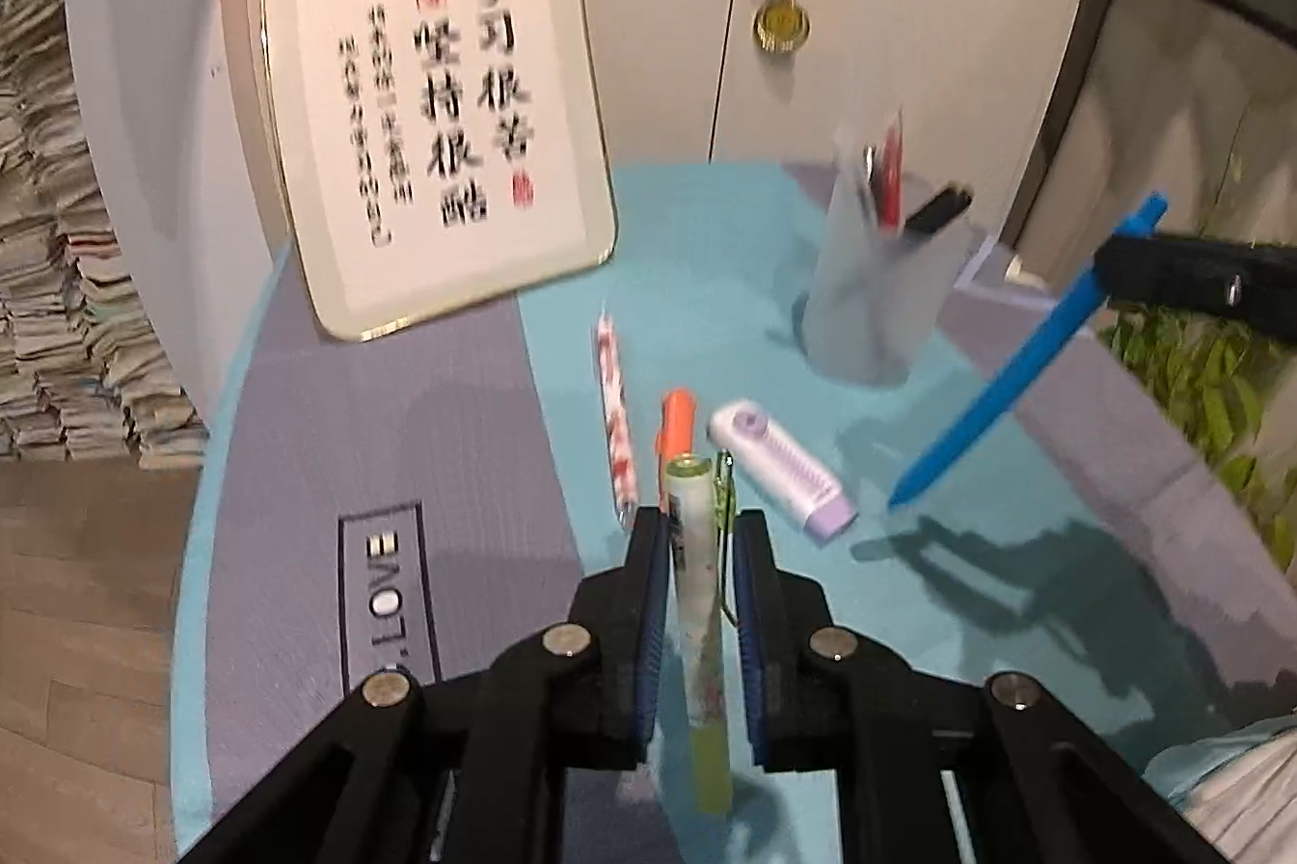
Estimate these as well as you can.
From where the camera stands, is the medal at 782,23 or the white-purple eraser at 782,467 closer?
the white-purple eraser
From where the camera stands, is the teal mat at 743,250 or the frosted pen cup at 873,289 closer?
the frosted pen cup
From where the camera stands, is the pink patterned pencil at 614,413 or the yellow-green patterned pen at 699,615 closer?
the yellow-green patterned pen
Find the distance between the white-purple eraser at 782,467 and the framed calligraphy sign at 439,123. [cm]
25.6 centimetres
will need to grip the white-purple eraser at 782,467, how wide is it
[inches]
1.1 inches
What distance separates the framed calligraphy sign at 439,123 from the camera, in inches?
11.1 inches
